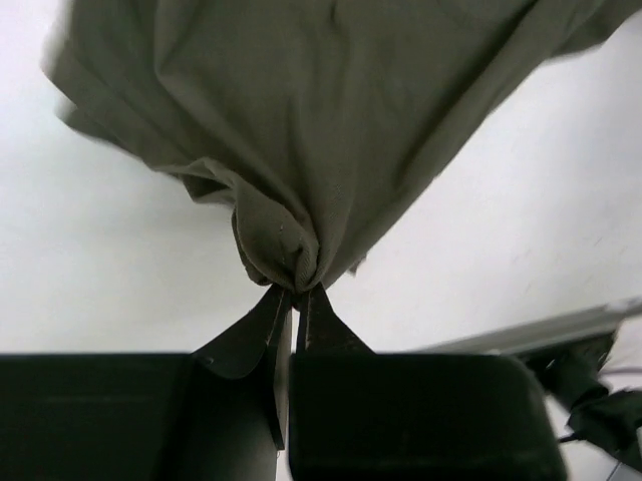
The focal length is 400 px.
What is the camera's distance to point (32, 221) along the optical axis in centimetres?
25.8

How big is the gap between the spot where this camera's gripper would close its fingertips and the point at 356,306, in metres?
0.241

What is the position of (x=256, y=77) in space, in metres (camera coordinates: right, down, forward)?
(-0.036, -0.104, 0.244)

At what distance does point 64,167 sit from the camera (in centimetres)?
24.9

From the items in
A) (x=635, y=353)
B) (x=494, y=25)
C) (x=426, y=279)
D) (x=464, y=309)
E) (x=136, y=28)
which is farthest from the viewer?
(x=635, y=353)

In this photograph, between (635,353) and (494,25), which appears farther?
(635,353)

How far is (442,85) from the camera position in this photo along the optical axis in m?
0.285

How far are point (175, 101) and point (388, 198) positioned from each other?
0.169 metres

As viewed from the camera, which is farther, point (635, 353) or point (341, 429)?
point (635, 353)

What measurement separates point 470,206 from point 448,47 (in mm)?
146

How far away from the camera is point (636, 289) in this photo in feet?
1.678

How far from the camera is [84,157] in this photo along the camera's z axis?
0.818 feet

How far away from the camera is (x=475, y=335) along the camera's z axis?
459 millimetres

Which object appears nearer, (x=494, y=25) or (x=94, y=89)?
(x=94, y=89)

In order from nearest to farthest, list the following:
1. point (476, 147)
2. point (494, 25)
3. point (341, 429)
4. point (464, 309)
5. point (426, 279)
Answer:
1. point (341, 429)
2. point (494, 25)
3. point (476, 147)
4. point (426, 279)
5. point (464, 309)

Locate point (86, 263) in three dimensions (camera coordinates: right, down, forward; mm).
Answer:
(-164, 14, 283)

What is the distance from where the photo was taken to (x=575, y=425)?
458 millimetres

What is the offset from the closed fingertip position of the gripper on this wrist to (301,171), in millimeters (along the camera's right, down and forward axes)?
(-3, -65, 113)

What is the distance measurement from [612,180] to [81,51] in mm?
477

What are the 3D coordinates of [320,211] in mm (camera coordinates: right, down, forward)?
(5, -21, 260)

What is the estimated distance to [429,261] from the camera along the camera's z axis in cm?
38.1

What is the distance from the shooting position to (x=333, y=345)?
3.28 inches

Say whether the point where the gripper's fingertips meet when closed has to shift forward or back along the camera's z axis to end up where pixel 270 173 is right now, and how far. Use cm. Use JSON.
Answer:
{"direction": "forward", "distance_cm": 10.2}

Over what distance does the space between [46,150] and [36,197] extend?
1.30 inches

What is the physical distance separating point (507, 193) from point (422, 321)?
0.505ft

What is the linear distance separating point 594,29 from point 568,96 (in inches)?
2.12

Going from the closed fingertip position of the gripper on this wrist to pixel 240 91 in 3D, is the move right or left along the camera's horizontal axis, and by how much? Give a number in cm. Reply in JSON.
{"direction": "left", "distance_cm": 4.0}
